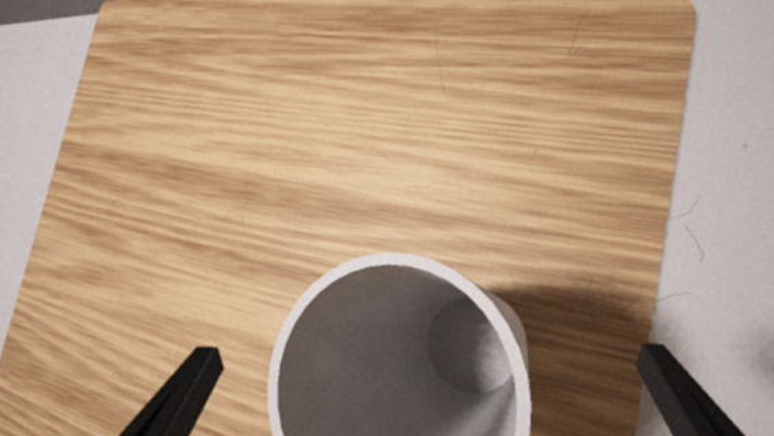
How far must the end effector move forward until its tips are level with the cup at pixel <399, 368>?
approximately 6.0 cm
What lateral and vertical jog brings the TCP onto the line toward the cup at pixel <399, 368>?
left by 1.2 cm, then down by 6.9 cm
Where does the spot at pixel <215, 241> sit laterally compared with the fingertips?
left by 12.4 cm
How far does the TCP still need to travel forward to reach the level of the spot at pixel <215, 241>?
approximately 15.3 cm
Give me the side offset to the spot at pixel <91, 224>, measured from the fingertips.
left by 22.3 cm
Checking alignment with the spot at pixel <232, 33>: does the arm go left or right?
left
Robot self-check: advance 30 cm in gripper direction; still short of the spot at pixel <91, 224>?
no
